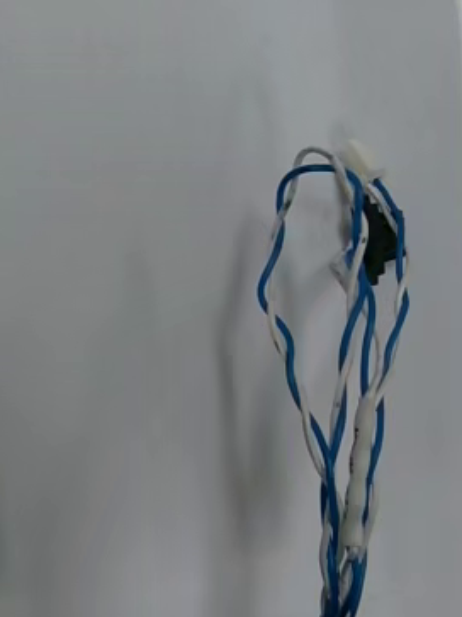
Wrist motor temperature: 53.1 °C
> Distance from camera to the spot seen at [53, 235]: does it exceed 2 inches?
Yes
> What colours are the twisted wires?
Blue and white
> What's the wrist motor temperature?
The wrist motor temperature is 53.1 °C.
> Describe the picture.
A bundle of twisted blue and white wires, with a white sleeve and a small black part near the top, against a plain grey surface.
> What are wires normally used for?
Carrying electricity or signals
